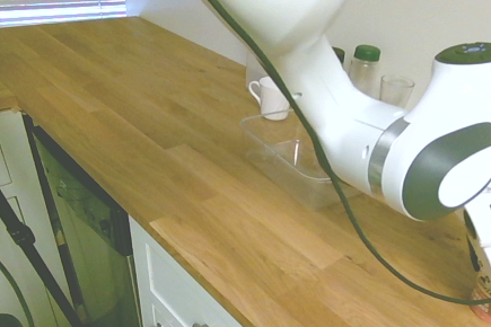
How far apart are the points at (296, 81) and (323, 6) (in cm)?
13.6
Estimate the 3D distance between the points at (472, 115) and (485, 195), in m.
0.103
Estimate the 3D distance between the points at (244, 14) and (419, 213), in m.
0.231
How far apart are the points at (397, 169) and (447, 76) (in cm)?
9.6
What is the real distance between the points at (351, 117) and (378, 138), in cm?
5.3
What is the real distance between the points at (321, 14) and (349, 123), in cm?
18.3
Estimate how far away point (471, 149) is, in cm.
37.7
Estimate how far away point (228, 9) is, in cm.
27.6
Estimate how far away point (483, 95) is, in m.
0.386
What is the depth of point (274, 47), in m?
0.301
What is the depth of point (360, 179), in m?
0.441
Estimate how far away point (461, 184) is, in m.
0.392
